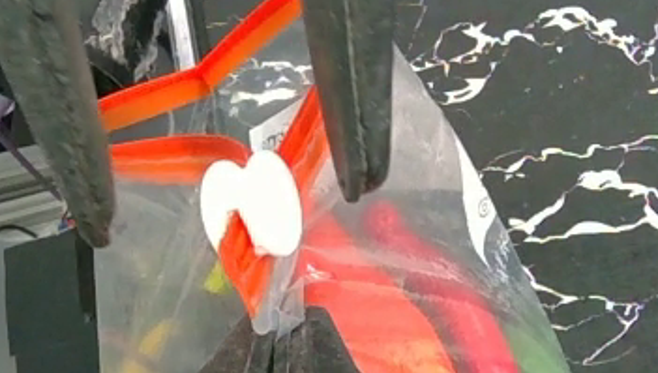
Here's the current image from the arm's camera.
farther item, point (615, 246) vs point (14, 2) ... point (615, 246)
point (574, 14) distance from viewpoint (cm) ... 47.1
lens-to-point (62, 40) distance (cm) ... 10.4
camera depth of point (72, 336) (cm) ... 41.9
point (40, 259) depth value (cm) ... 44.2
